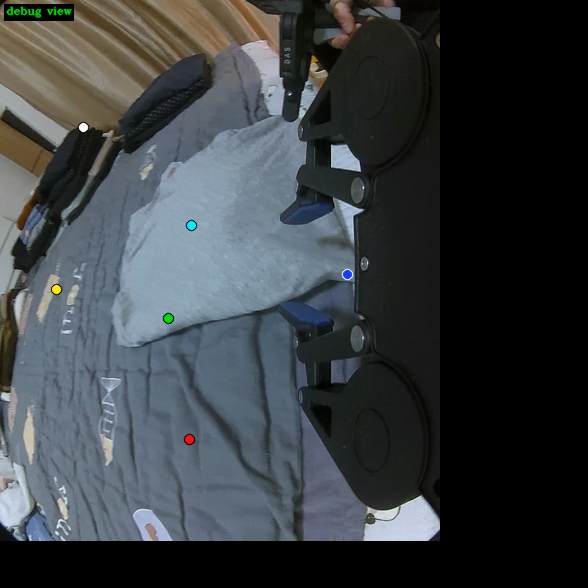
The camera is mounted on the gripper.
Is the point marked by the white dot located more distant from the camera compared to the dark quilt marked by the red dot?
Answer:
Yes
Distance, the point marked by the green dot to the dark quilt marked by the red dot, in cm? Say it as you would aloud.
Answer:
Twelve centimetres
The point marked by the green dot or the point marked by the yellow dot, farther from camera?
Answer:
The point marked by the yellow dot
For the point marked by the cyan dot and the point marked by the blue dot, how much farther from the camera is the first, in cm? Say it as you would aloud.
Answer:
Nine centimetres
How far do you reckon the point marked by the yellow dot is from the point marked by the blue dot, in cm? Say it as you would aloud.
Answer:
Eighty-eight centimetres
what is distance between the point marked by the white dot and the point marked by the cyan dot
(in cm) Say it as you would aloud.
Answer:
One hundred ninety-four centimetres
